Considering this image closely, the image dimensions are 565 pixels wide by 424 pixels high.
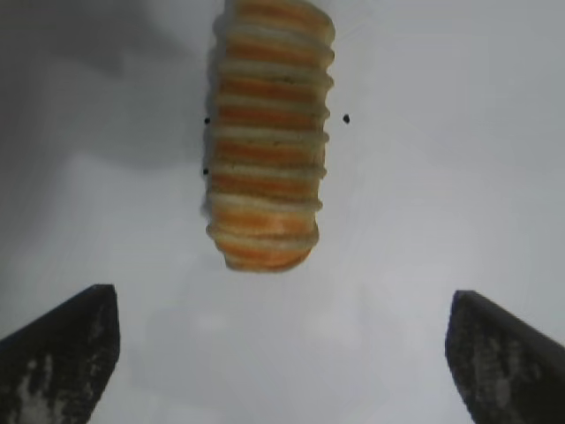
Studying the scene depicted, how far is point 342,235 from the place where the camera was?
0.240 m

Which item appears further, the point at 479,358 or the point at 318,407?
the point at 318,407

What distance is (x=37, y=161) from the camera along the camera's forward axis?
0.239m

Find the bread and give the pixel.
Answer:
(270, 132)

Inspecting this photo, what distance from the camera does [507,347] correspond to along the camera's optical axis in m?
0.095

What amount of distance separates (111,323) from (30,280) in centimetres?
16.3

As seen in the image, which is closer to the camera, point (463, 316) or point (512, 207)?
point (463, 316)

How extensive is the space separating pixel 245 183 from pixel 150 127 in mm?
79

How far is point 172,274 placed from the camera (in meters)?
0.245

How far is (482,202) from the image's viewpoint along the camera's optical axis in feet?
0.776

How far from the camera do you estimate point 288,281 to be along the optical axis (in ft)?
0.800

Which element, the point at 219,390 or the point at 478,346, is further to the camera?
the point at 219,390

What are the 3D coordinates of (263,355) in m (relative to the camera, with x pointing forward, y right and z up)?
(0.249, -0.012, -0.084)

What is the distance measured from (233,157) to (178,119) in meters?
0.062

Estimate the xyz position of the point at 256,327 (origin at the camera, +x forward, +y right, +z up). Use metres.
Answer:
(0.247, -0.016, -0.068)

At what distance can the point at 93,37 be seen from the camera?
231 mm

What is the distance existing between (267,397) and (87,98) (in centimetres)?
18.6

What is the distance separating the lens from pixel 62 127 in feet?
0.778
